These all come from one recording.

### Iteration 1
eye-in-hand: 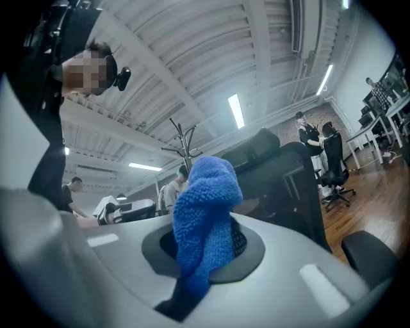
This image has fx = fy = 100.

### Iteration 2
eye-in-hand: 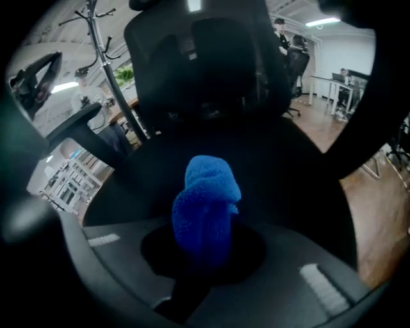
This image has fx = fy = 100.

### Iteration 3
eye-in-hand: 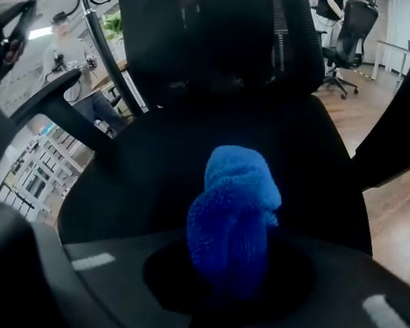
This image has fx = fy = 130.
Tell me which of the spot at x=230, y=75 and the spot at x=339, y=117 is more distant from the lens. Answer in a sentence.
Of the spot at x=230, y=75 and the spot at x=339, y=117, the camera is farther from the spot at x=339, y=117.
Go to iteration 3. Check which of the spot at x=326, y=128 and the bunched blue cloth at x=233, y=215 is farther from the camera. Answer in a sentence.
Of the two, the spot at x=326, y=128 and the bunched blue cloth at x=233, y=215, the farther is the spot at x=326, y=128.
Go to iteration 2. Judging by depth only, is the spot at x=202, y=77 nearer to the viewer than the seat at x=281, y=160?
No.
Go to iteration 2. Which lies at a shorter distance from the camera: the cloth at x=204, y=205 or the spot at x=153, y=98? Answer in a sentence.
Of the cloth at x=204, y=205 and the spot at x=153, y=98, the one in front from the camera's view is the cloth at x=204, y=205.
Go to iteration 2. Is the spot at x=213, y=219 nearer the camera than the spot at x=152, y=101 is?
Yes.
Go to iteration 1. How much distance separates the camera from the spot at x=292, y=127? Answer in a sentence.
The spot at x=292, y=127 lies at roughly 227 centimeters from the camera.
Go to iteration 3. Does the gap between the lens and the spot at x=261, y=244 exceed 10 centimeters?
No.
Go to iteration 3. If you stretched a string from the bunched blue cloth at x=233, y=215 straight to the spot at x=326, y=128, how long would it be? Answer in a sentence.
The 3D distance between the bunched blue cloth at x=233, y=215 and the spot at x=326, y=128 comes to 20 centimeters.
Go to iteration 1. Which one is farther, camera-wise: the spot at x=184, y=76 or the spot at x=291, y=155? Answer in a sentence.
Of the spot at x=184, y=76 and the spot at x=291, y=155, the more remote from the camera is the spot at x=184, y=76.
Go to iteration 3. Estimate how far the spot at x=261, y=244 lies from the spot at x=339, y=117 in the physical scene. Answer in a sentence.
Going straight from the spot at x=339, y=117 to the spot at x=261, y=244 covers 140 centimeters.
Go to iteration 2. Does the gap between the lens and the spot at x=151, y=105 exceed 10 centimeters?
Yes.
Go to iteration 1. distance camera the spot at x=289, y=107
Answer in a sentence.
From the lens, the spot at x=289, y=107 is about 203 centimeters away.
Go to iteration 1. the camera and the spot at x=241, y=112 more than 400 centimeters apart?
No.
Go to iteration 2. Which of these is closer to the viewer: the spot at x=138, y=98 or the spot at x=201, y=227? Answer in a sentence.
Between the spot at x=138, y=98 and the spot at x=201, y=227, the one more in the foreground is the spot at x=201, y=227.
